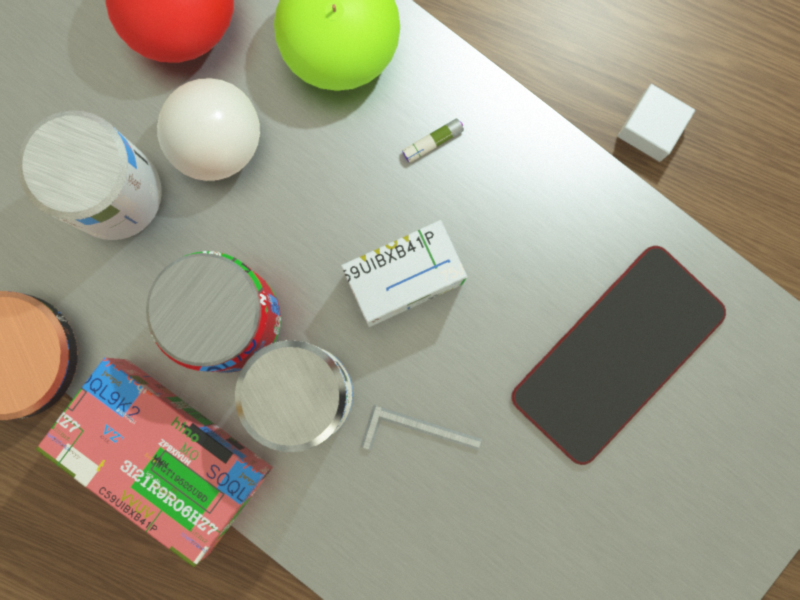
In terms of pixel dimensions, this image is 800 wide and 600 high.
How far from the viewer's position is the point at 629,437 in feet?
2.970

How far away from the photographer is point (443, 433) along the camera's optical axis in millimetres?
899

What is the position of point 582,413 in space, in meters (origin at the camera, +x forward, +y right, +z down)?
(0.898, 0.123, 0.076)

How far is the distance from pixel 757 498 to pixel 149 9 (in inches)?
20.31

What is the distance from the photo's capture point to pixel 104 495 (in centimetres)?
82.9

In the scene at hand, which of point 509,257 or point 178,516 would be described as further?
point 509,257

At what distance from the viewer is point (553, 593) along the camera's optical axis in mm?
899

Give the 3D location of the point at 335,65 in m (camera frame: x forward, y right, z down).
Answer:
(0.856, -0.041, -0.151)

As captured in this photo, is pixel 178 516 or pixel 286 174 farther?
pixel 286 174

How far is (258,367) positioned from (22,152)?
19.1 cm

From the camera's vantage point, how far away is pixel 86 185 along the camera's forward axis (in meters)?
0.793

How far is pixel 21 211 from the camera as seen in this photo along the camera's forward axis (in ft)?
3.001

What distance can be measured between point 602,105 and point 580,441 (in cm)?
23.2

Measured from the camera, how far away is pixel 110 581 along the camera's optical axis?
902 millimetres

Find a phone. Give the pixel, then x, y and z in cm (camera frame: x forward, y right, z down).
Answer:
[618, 355], at (90.1, 14.8, 3.8)

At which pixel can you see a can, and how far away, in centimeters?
(89, 175), 79.3 centimeters

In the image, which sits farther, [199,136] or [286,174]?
[286,174]

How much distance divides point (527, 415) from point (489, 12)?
280mm

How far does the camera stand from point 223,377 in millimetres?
908
